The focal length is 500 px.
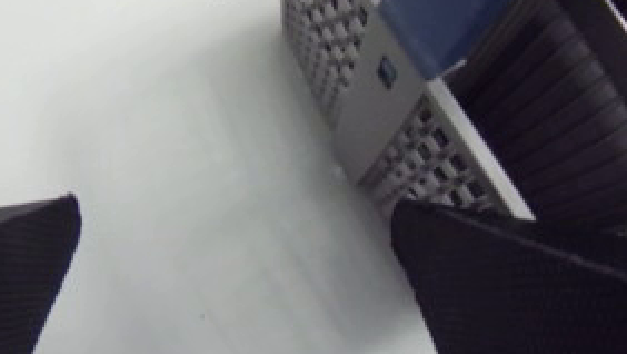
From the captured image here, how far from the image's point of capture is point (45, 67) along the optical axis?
0.21m

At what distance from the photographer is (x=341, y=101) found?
17.3 cm

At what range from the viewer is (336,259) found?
0.20 metres

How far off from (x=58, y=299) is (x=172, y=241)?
0.187 feet

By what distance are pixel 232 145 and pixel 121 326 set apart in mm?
90

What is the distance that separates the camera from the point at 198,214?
8.03 inches

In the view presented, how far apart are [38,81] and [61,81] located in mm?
12

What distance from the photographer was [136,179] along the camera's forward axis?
205 mm

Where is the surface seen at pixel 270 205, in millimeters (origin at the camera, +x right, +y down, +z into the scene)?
(-18, 12, 207)

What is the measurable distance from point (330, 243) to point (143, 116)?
0.318 ft

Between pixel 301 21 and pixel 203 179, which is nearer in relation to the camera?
pixel 301 21

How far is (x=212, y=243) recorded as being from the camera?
0.20 metres

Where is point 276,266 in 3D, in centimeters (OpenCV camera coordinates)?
(-1.4, 3.6, 20.2)

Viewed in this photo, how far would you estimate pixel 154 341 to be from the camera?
0.632 ft

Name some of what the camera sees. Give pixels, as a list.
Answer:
- basket (550, 56)

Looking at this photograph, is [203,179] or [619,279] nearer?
[619,279]

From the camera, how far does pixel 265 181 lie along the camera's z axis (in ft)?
0.69

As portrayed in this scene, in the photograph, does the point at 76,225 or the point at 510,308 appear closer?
the point at 510,308
